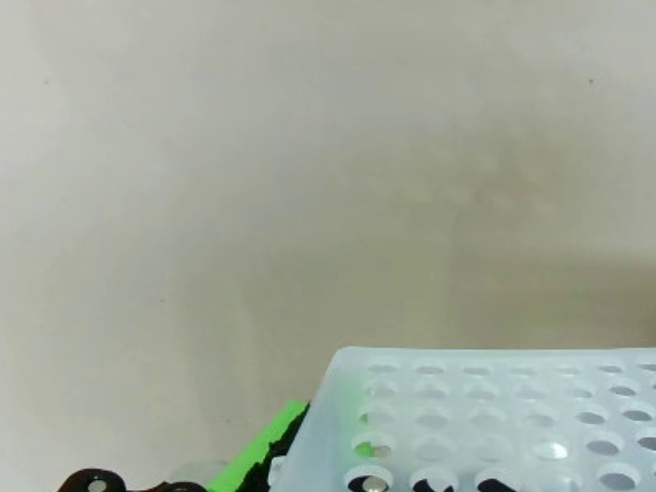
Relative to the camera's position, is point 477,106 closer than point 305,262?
Yes

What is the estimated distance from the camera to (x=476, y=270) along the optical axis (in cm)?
17.5

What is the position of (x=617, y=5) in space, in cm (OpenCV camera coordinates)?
(8.0, -6.5, 14.2)

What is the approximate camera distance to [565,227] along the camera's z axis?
0.542 ft

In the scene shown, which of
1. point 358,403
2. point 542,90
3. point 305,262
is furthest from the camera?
point 305,262

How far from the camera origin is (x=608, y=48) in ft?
0.481

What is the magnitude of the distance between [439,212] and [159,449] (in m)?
0.150

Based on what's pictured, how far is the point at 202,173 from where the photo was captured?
0.189 meters

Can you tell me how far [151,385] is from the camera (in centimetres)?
22.1

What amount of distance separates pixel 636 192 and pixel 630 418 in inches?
2.91

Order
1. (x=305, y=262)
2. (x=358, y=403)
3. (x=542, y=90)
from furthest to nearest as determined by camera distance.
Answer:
(x=305, y=262) > (x=542, y=90) > (x=358, y=403)

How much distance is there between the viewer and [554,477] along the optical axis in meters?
0.094

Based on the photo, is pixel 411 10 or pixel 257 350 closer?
pixel 411 10

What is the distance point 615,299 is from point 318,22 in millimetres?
120

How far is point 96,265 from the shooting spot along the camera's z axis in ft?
0.692

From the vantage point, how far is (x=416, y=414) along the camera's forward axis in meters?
0.119

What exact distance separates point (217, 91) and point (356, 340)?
9.0 cm

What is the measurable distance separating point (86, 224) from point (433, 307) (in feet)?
0.412

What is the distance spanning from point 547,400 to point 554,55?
9.2 cm

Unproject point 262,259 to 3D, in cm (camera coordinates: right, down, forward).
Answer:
(-2.1, 0.4, 19.3)

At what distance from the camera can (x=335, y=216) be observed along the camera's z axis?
7.17 inches

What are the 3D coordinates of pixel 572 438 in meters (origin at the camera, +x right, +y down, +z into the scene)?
(0.048, 0.037, 0.106)
